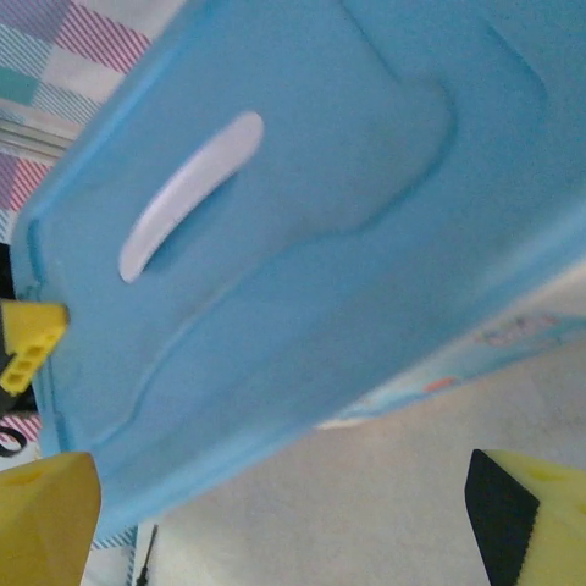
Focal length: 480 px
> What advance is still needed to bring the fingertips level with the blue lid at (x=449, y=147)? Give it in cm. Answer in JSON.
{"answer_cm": 8.5}
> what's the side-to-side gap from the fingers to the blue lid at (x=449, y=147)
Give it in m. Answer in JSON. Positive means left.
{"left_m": -0.052}
